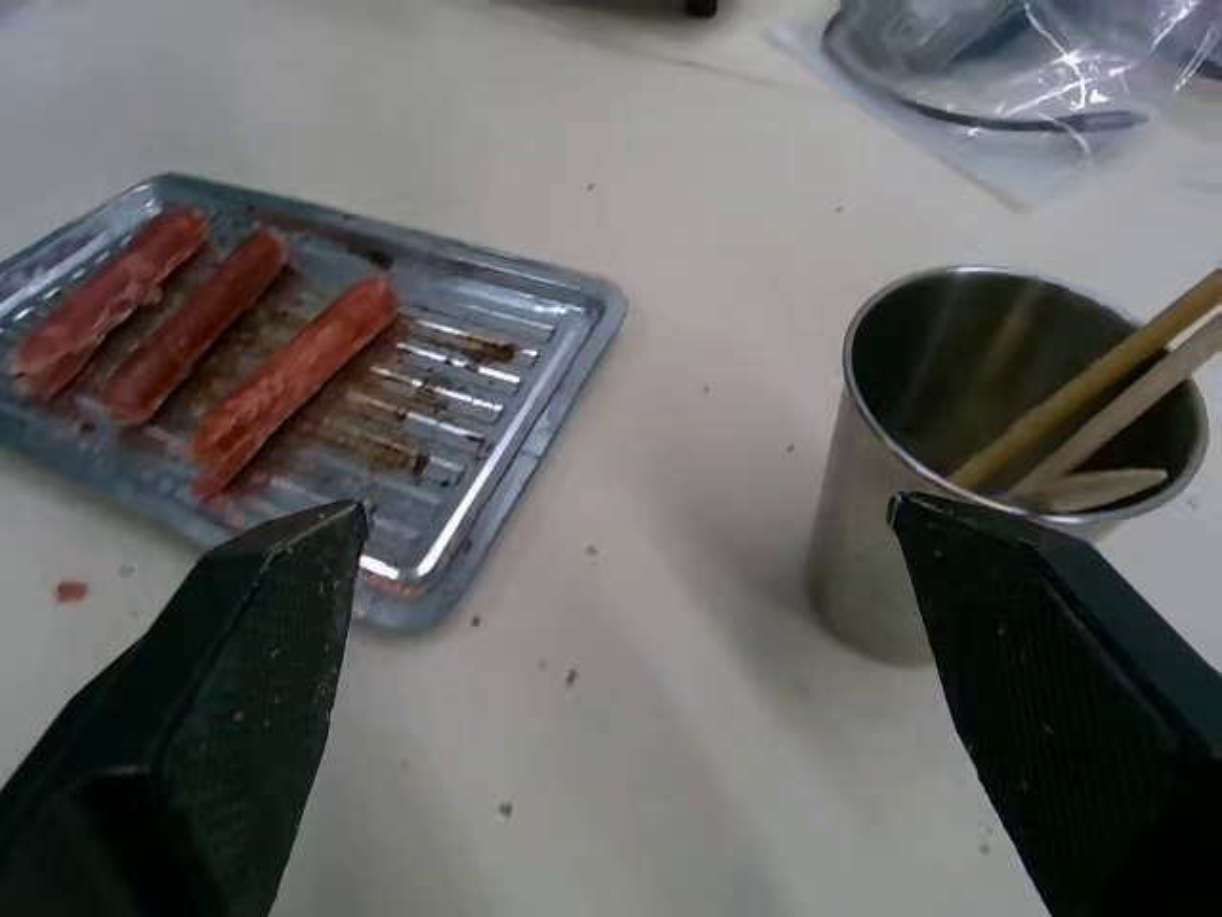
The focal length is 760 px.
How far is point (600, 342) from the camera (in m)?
0.259
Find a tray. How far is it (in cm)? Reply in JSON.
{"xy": [434, 428], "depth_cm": 24.3}
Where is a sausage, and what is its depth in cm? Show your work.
Pixel: (167, 354)
Edge pixels: (178, 309), (214, 343)
Size in pixels = sqrt((214 - 178)^2 + (343 - 309)^2) = 50 px
Physical size: about 1.6 cm
Distance from the camera = focal length * physical size / size in pixels = 760 * 1.6 / 50 = 24.3 cm
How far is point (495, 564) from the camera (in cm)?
22.0
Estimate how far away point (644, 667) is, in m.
0.201
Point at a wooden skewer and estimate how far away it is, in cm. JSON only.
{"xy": [1037, 425], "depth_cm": 16.5}
